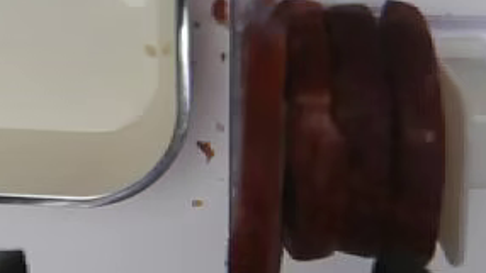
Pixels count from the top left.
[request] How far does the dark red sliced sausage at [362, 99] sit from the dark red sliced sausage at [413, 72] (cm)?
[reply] 1.2 cm.
